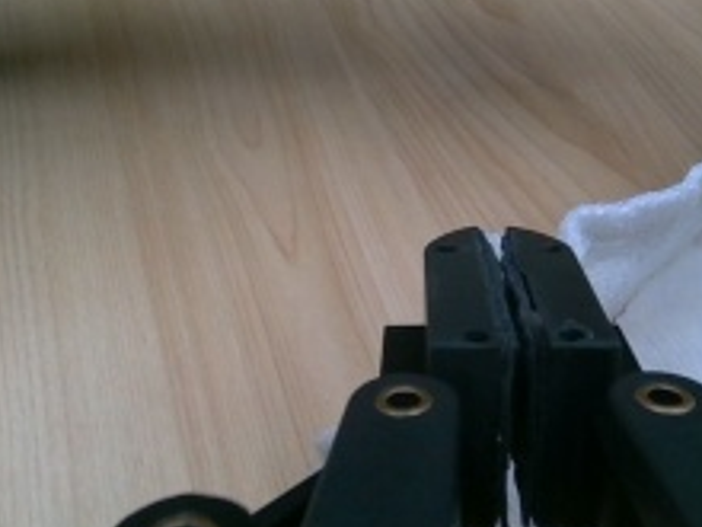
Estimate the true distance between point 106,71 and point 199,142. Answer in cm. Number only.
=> 4.9
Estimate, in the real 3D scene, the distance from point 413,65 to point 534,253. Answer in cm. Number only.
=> 19.5
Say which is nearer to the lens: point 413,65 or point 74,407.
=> point 74,407
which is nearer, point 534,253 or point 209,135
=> point 534,253
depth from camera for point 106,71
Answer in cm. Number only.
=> 26.1
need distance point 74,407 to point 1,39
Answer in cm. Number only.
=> 15.5
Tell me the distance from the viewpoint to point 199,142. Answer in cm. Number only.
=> 24.4
